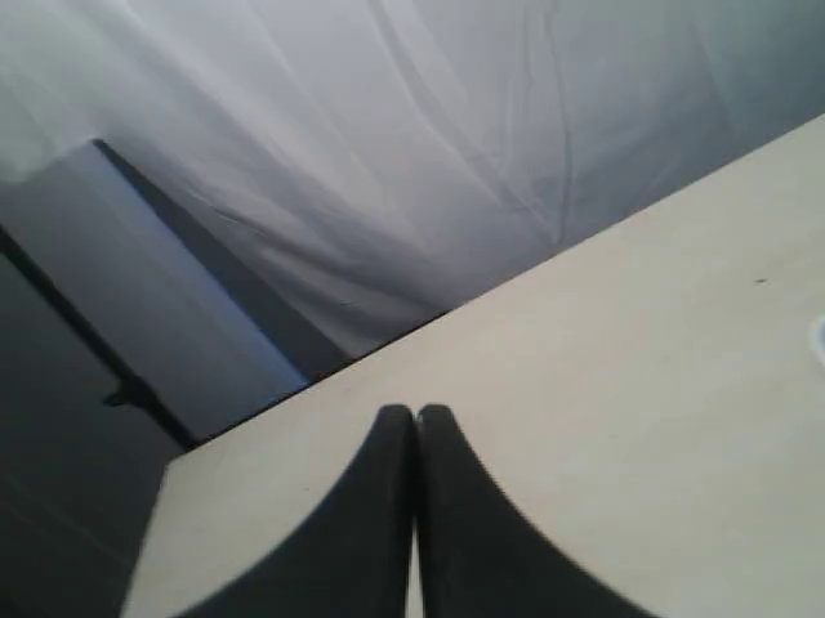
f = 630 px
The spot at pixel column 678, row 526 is 0 mm above the tabletop.
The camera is 352 mm above the tabletop.
